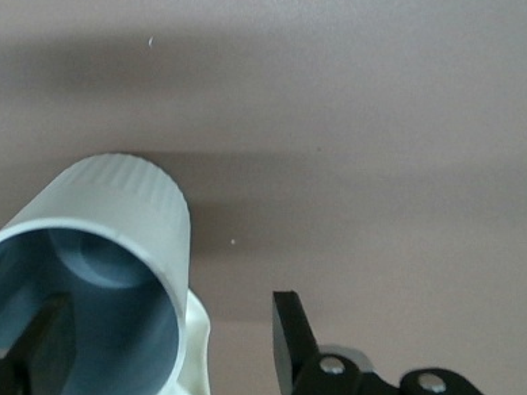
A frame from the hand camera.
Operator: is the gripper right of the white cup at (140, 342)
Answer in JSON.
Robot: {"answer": true}
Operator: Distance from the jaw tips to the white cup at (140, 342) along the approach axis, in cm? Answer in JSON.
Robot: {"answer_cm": 5.7}
